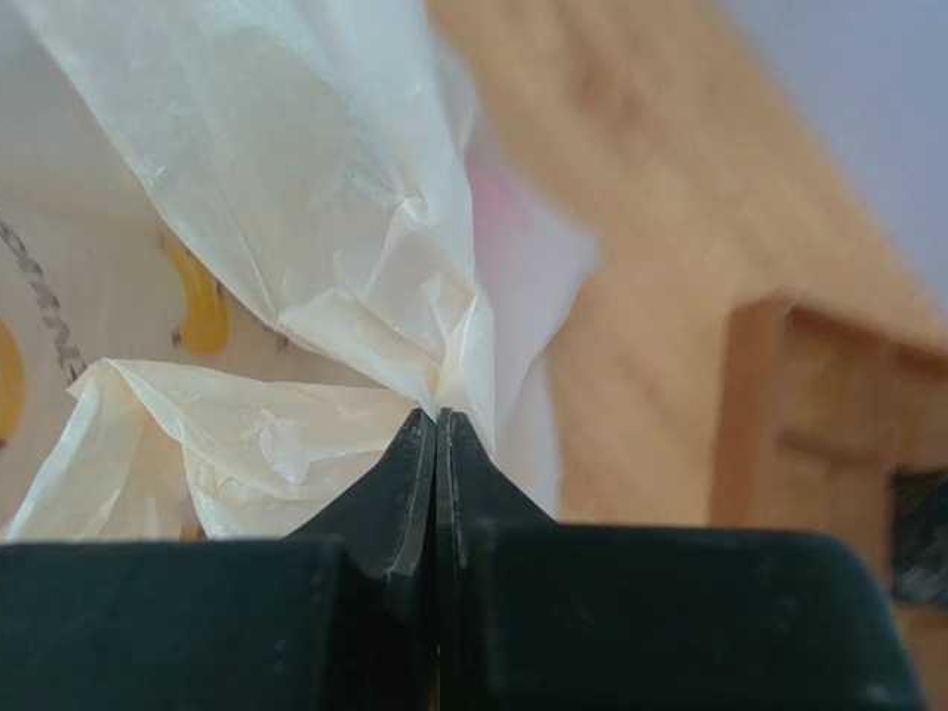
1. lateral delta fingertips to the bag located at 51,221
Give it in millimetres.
left 202mm
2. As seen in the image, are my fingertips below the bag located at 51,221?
yes
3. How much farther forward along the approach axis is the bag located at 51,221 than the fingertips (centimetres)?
18.3cm
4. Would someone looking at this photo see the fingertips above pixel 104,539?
yes
